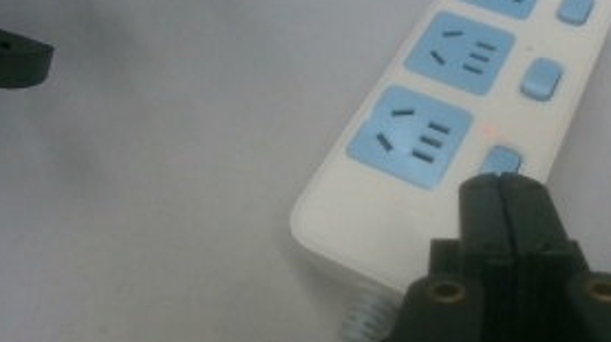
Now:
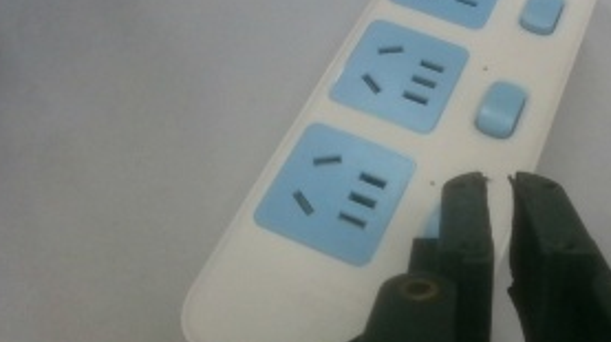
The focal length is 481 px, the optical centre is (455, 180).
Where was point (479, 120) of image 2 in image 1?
[524, 86]
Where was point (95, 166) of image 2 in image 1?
[209, 124]
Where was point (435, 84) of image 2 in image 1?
[488, 59]
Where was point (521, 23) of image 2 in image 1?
[558, 15]
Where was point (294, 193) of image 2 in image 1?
[377, 135]
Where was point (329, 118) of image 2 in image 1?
[404, 81]
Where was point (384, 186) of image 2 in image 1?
[448, 132]
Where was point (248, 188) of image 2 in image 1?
[330, 144]
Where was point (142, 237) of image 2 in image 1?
[246, 178]
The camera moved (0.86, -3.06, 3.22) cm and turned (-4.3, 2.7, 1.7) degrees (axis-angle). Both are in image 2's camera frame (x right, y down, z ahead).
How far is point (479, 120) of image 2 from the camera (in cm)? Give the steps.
In image 1: (524, 86)
Lens distortion: small
With the camera's turn undone = (524, 86) rotated by (4.3, -2.7, -1.7) degrees = (499, 47)
Shift in y = 47 - 120 = -73 px
Pixels from centre = 47 - 180 = -133 px
Depth = (focal length * move down - pixels from centre * move ahead) / shift = (481 * (-3.06) - (-133) * 3.22) / (-73) = (-1471.86 - (-428.26)) / (-73) = -1043.6 / (-73) = 14.3 cm
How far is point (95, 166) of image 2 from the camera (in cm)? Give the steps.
In image 1: (209, 124)
Lens distortion: small
With the camera's turn undone = (209, 124) rotated by (4.3, -2.7, -1.7) degrees = (174, 93)
Shift in x = 174 - 95 = 79 px
Pixels from centre = 174 - 455 = -281 px
Depth = (focal length * move right - pixels from centre * move ahead) / shift = (481 * 0.86 - (-281) * 3.22) / 79 = (413.66 - (-904.82)) / 79 = 1318.48 / 79 = 16.7 cm
